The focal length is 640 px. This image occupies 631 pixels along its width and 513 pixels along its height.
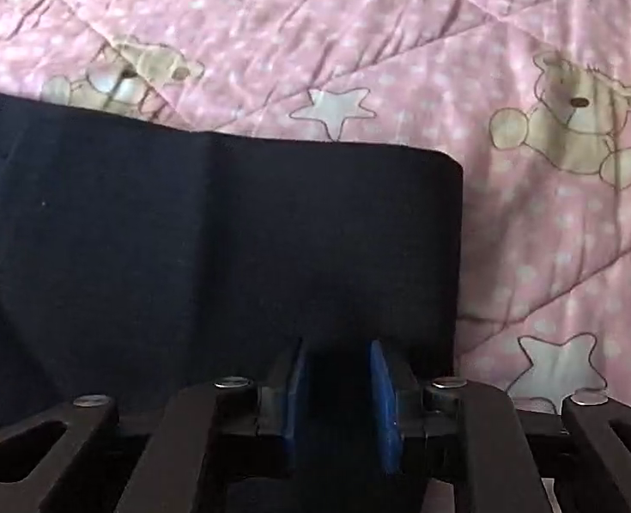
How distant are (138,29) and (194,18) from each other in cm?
2.4

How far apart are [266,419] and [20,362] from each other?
86 millimetres

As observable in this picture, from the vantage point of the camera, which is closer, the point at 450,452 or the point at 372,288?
the point at 450,452

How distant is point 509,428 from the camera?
3.34 inches

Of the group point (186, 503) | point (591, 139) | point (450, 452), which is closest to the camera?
point (186, 503)

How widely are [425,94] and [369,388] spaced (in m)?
0.121

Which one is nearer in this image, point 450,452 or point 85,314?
point 450,452

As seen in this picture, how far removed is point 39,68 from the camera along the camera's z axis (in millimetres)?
243

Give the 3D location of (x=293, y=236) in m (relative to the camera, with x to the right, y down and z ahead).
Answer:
(-0.006, -0.005, 0.164)

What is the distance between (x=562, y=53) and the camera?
0.232 metres

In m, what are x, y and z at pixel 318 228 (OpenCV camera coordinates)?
(0.001, -0.007, 0.164)

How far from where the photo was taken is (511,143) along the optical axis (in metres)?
0.206

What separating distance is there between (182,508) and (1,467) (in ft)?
0.093

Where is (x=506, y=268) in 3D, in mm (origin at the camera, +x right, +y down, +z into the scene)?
(55, 4, 181)

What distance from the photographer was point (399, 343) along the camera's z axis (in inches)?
5.88

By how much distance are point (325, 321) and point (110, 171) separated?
0.253ft

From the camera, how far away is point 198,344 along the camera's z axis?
152mm

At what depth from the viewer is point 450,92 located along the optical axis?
0.730 ft

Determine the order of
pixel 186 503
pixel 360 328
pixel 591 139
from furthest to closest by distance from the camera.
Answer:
pixel 591 139, pixel 360 328, pixel 186 503

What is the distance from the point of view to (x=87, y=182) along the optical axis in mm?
176

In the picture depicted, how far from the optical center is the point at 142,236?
0.166 metres

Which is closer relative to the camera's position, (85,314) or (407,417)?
(407,417)

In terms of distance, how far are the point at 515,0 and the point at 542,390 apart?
17.7 centimetres
